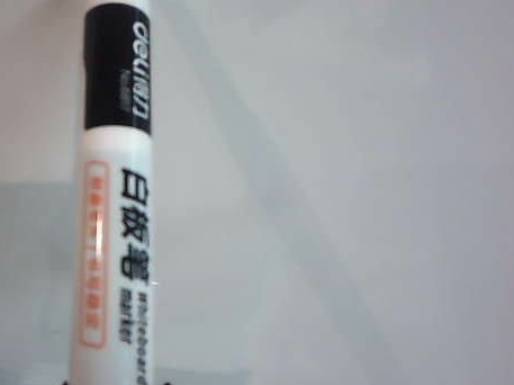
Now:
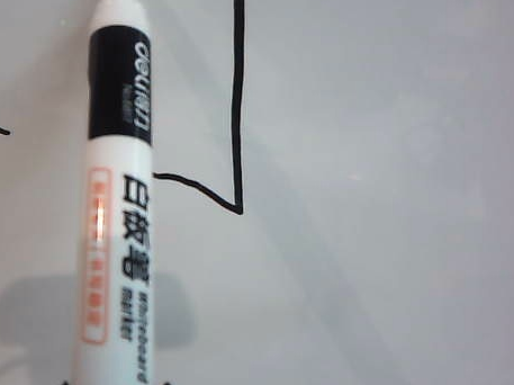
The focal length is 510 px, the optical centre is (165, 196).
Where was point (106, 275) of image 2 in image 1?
moved
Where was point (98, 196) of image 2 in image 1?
moved
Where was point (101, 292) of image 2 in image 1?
moved
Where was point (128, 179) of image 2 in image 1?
moved
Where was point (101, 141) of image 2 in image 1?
moved
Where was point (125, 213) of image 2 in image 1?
moved
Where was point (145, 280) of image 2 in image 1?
on the gripper
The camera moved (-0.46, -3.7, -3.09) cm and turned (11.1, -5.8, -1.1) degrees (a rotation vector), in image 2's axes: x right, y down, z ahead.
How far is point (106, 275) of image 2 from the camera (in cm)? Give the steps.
Match in image 1: it moved, so can't triangulate
Estimated depth ≈ 9.1 cm
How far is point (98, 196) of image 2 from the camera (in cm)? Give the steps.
Match in image 1: it moved, so can't triangulate
Estimated depth ≈ 9.7 cm
